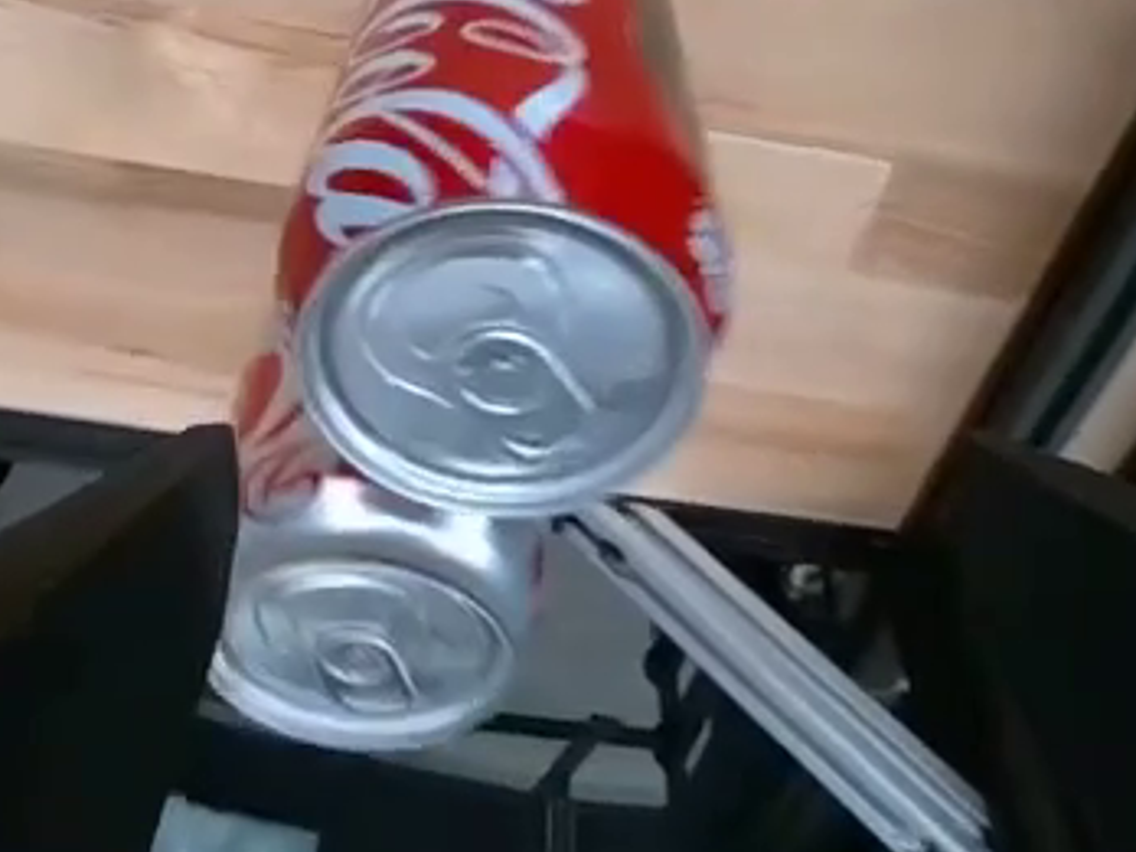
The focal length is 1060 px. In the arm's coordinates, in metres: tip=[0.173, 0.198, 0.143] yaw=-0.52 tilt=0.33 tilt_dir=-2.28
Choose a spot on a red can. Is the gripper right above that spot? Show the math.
Red can: at (517, 190)
Going straight down, the gripper lands at: (619, 278)
Error right in the image ~ -0.013 m
Error up in the image ~ 0.011 m
Image right, in the arm's axes = (cos(yaw), sin(yaw)) = (cos(-0.52), sin(-0.52)) = (0.868, -0.497)
Image up, in the arm's axes = (-sin(yaw), cos(yaw)) = (0.497, 0.868)
Move = error right * image right + error up * image up = -0.013 * (0.868, -0.497) + 0.011 * (0.497, 0.868) = (-0.006, 0.016) m
Goal = tip + move = (0.173, 0.198) + (-0.006, 0.016) = (0.167, 0.214) m
Length of the move = sqrt((-0.006)**2 + 0.016**2) = 0.017 m
Lined up (within 0.02 m)? 0.017 < 0.02, so yes
